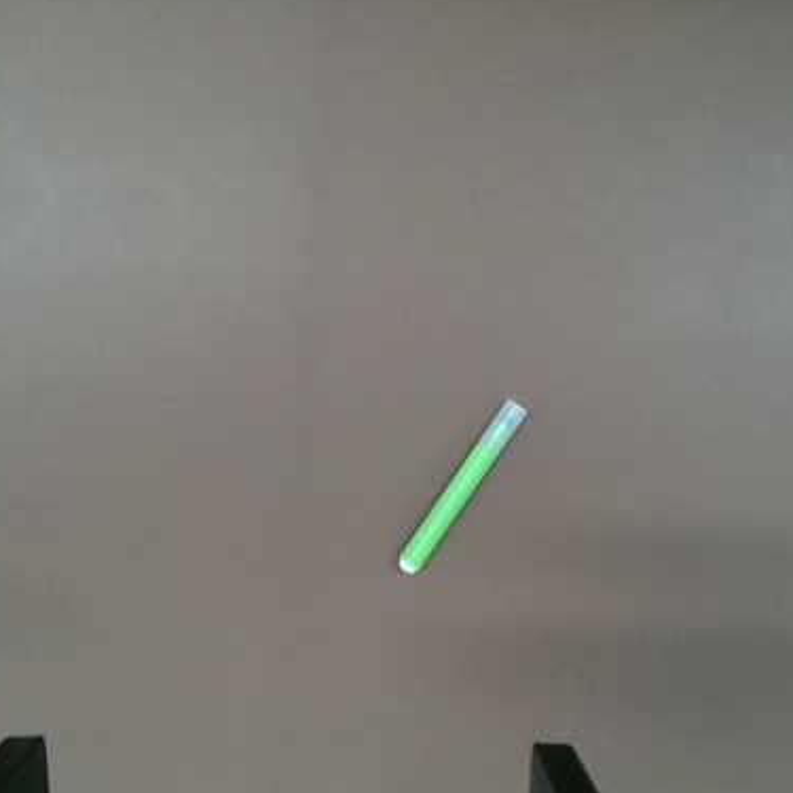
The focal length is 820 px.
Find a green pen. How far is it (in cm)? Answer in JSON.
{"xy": [508, 417], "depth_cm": 53.0}
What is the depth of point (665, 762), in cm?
57.3
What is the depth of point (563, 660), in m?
0.56
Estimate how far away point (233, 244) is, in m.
0.53
